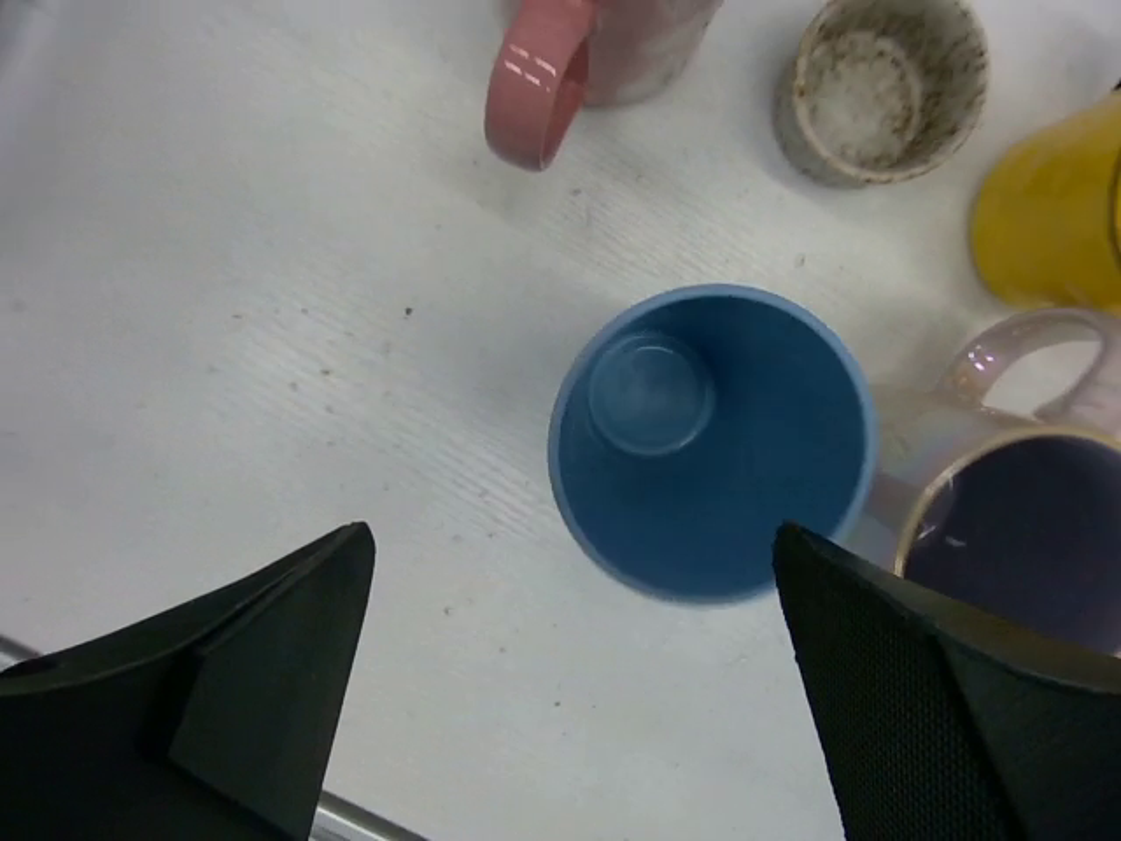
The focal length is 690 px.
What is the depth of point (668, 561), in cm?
20.7
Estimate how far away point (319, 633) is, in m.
0.116
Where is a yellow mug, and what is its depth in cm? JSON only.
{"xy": [1044, 232], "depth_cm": 25.1}
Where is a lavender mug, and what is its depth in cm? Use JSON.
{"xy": [994, 507], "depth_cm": 27.7}
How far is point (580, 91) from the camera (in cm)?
24.4
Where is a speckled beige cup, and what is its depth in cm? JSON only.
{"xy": [885, 86], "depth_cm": 28.1}
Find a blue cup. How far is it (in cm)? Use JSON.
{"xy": [713, 416], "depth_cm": 29.9}
